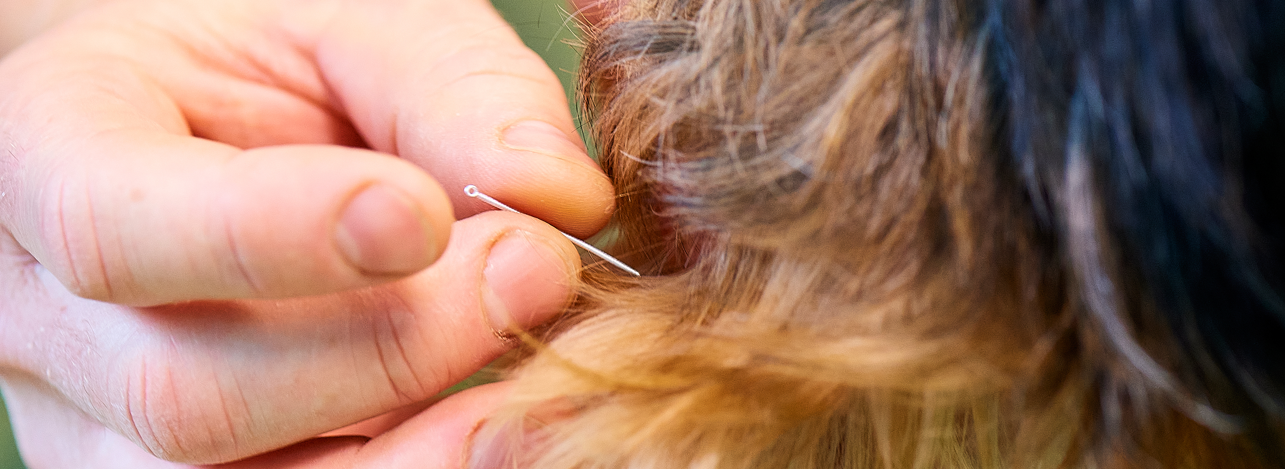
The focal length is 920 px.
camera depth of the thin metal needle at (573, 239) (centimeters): 10.5
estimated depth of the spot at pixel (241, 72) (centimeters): 13.8
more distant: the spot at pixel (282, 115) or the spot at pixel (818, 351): spot at pixel (282, 115)
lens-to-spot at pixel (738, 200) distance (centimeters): 8.1
